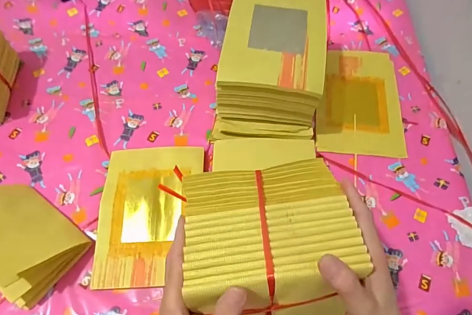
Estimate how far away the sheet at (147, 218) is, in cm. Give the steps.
Endpoints: (156, 147), (139, 288)
Physical span ≈ 22.6 cm
Span in pixels = sqrt((156 - 139)^2 + (288 - 147)^2) = 142 px
Focal length ≈ 310 px
Distance from the camera = focal length * physical span / span in pixels = 310 * 22.6 / 142 = 49.3 cm
